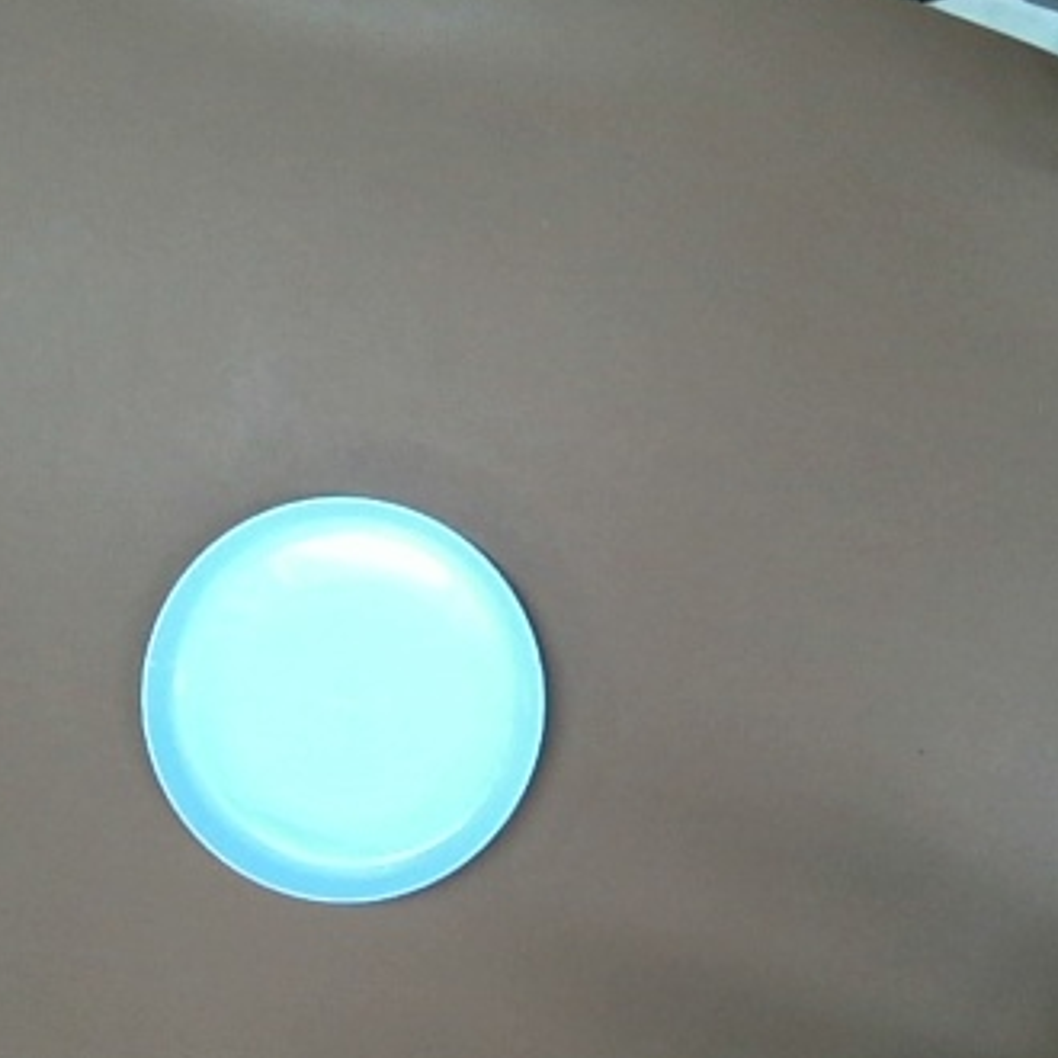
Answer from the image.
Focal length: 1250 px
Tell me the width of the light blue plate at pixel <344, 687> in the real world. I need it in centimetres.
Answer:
18.5 cm or so.
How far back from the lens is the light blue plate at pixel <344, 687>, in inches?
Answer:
I'd estimate 22.7 in.
